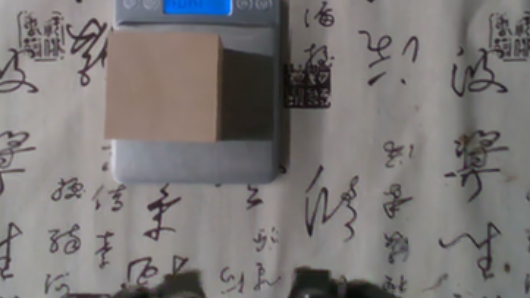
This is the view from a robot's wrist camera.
The estimated width of the block is 0.058 metres.
The scale appears at a camera distance of 0.404 metres.
